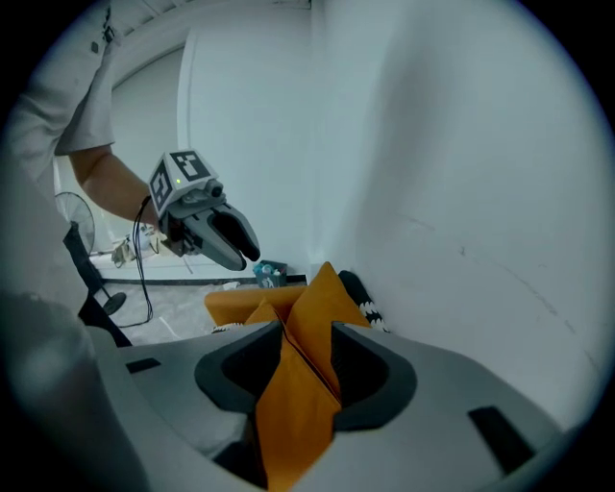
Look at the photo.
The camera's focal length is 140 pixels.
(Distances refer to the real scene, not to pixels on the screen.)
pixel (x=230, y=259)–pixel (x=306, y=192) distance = 996 mm
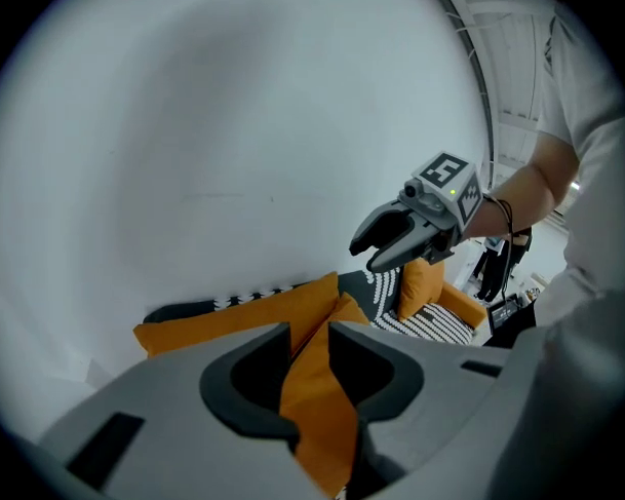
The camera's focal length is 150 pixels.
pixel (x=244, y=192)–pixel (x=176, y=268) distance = 232 mm
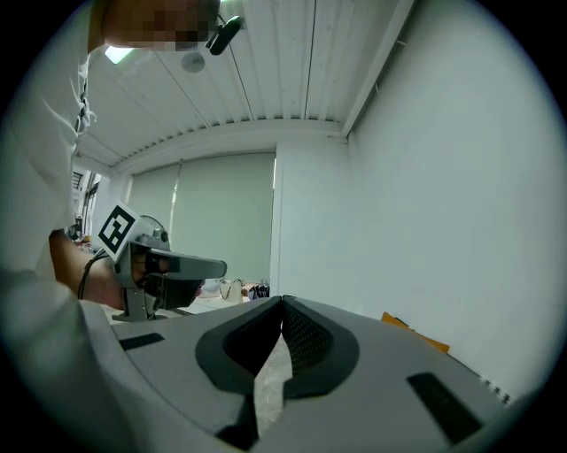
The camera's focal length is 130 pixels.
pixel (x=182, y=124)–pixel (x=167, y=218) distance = 1555 mm
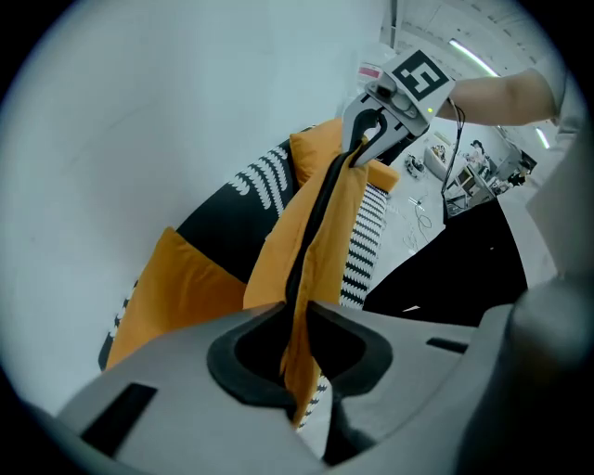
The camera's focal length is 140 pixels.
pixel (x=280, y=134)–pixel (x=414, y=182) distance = 2049 mm
